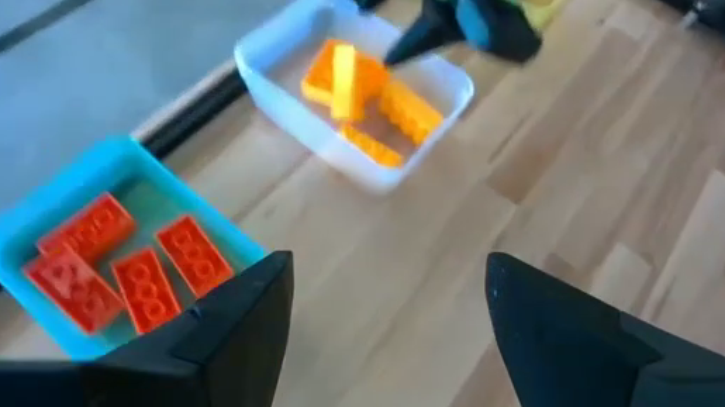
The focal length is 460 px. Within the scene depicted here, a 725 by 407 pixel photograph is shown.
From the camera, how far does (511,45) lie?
0.30 m

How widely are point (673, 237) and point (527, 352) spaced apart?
417 mm

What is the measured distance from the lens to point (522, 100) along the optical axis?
47.5cm

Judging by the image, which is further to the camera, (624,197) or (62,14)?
(62,14)

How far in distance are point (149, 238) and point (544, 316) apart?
0.36 m

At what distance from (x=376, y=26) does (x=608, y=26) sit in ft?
0.99

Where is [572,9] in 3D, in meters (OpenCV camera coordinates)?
(0.251, -0.233, 0.542)

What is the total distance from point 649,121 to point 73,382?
0.56 metres

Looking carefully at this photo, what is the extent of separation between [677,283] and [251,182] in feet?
1.26

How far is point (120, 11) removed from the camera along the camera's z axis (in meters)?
1.61

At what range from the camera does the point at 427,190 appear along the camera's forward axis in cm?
41.9

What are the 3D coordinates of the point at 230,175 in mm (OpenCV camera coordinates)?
(-119, -25, 409)

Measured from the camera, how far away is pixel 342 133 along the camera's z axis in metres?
0.41

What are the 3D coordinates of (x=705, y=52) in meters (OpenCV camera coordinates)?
(0.400, -0.176, 0.528)

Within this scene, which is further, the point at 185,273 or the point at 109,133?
the point at 109,133

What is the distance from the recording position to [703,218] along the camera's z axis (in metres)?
0.43

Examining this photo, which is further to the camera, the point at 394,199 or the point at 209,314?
the point at 394,199

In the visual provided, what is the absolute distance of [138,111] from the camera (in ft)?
4.67

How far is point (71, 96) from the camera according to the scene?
4.691 ft

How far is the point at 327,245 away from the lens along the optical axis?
0.39m

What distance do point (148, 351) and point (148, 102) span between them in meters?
1.57

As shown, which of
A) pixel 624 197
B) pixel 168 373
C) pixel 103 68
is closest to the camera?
pixel 168 373

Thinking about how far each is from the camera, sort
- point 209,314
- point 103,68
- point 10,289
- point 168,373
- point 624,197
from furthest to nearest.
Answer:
point 103,68 > point 624,197 > point 10,289 > point 209,314 > point 168,373
